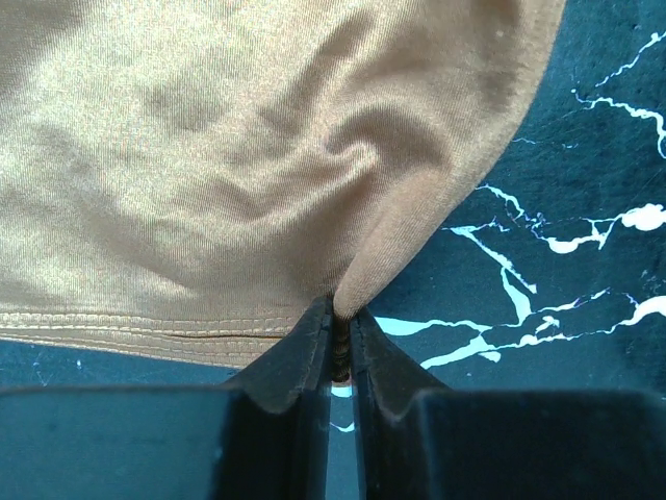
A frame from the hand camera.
Operator: Report the depth value at the point at x=659, y=148. Tell me briefly.
Robot: Looks like 0.129 m.
Operator: Between the point at x=207, y=133 and the point at x=102, y=318, how much farther out is the latter? Tell me briefly.
Robot: I'd say 0.024 m.
Operator: Camera-to-point at x=306, y=353 range? Tell me briefly.
Robot: That's 0.096 m.
Operator: Estimate the true distance between the point at x=62, y=31 and the point at x=306, y=353. Tell me briefly.
Robot: Somewhere around 0.109 m.
